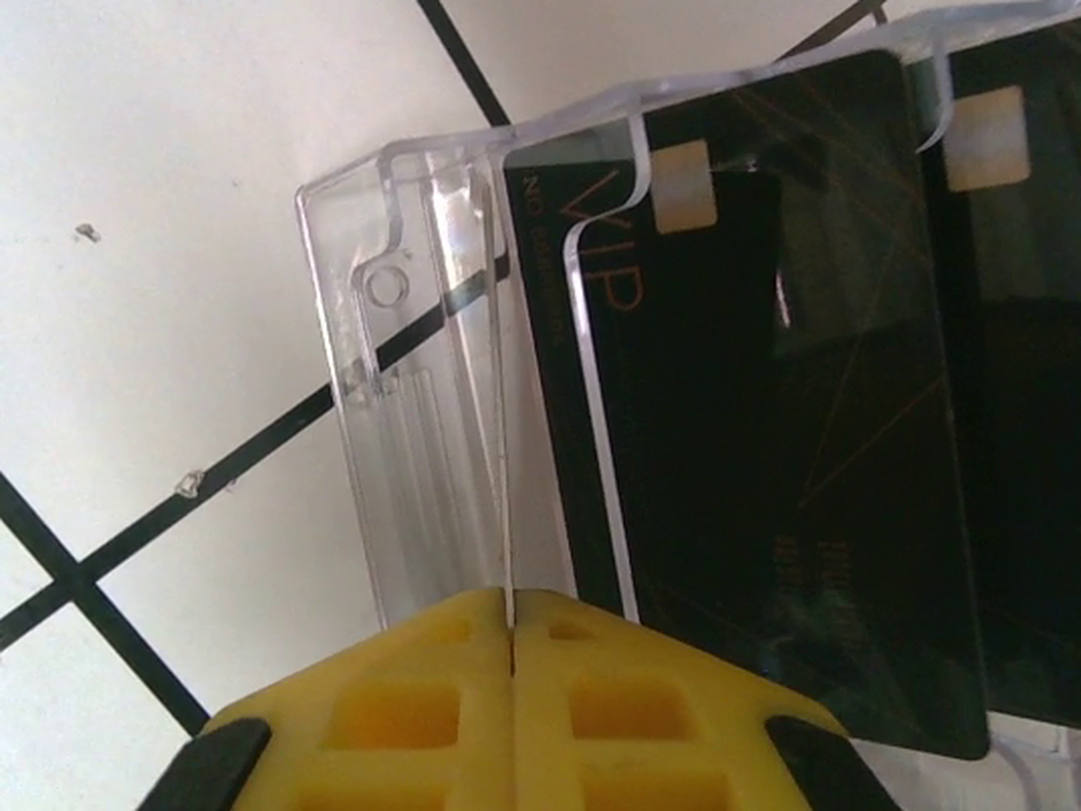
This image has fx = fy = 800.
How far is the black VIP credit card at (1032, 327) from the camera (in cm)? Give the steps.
Physical span: about 8.7 cm
Edges: (1032, 33), (1032, 717)
Apparent span = 717 - 33 = 684 px
Distance = focal length * physical span / apparent span = 800 * 8.7 / 684 = 10.2 cm
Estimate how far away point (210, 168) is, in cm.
12.5
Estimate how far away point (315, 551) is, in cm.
13.3
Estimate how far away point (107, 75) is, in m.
0.12
